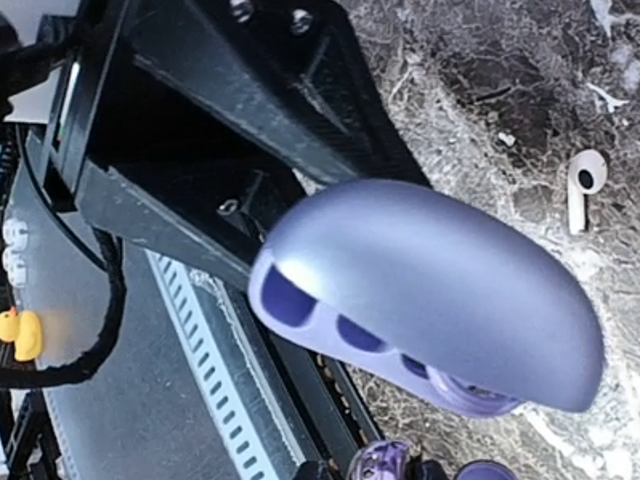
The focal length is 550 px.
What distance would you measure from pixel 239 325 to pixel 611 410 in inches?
8.75

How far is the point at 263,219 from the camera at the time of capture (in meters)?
0.163

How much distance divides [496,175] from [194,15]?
150 mm

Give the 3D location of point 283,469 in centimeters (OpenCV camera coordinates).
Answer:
(-2.4, 13.6, 30.9)

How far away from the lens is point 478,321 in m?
0.074

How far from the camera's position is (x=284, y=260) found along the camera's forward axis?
0.084 m

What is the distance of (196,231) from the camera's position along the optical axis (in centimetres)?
12.5

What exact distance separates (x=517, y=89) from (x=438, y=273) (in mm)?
163

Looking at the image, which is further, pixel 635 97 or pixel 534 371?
pixel 635 97

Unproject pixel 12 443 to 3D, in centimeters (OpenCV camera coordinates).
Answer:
(-48.9, 32.4, 74.1)

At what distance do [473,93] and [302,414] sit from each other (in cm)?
19.5

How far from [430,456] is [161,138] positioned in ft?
0.608

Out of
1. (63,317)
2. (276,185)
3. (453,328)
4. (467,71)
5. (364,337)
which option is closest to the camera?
(453,328)

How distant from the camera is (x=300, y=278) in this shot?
0.082m

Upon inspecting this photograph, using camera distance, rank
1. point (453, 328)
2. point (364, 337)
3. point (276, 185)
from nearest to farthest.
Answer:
point (453, 328), point (364, 337), point (276, 185)

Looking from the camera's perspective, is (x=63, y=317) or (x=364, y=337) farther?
(x=63, y=317)

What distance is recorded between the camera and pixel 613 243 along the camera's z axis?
0.182 metres

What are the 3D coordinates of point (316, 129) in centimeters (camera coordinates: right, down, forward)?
(-0.1, -2.2, 10.7)

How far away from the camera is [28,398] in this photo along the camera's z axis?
638 mm

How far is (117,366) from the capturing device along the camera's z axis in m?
0.461

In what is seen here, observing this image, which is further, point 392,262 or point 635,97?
point 635,97

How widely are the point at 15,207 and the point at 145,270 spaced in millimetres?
441

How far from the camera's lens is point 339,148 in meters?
0.107
